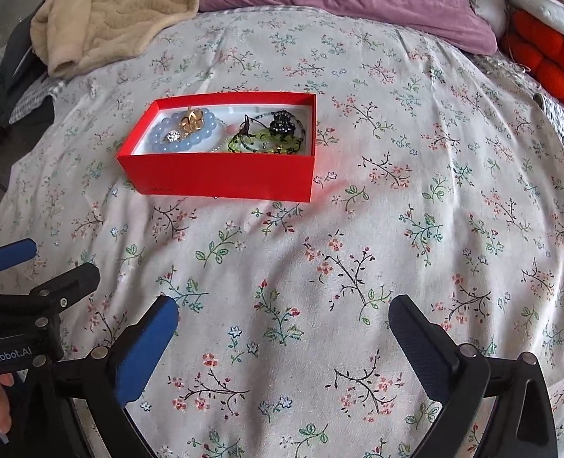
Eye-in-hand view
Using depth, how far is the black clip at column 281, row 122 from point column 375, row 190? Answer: 4.1in
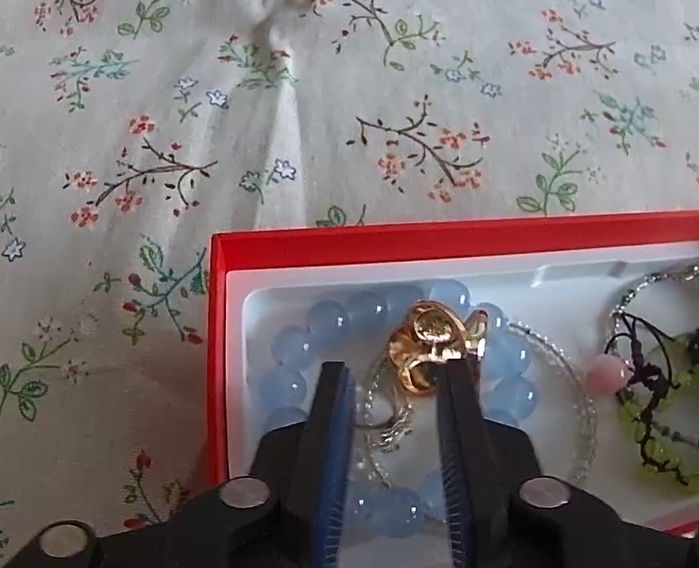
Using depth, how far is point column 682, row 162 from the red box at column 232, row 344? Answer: 8.6in
